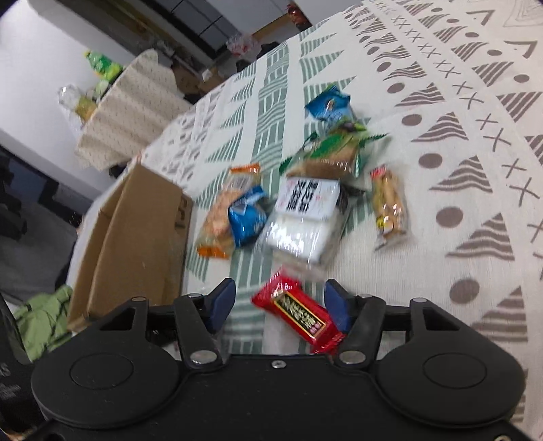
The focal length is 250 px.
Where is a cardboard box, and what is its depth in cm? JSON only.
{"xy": [134, 253], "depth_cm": 22.2}
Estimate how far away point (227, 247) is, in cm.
22.9
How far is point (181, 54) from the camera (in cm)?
248.3
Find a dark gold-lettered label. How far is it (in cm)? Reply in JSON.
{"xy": [302, 317], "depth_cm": 14.6}
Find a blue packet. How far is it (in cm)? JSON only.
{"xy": [247, 218], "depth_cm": 21.4}
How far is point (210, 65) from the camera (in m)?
2.66
